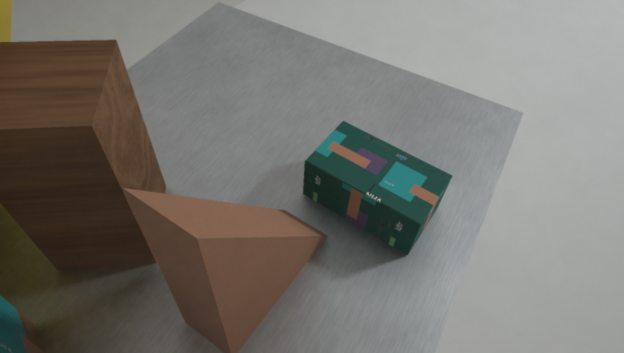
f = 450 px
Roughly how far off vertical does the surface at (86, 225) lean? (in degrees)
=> 0
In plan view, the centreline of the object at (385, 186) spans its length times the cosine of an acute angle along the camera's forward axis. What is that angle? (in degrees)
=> 59
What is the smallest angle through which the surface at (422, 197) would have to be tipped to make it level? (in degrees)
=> 0
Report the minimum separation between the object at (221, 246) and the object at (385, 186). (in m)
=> 0.02
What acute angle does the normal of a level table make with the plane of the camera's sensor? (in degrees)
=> 51
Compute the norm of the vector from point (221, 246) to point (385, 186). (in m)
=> 0.16
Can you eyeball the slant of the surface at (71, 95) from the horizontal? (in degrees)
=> 0
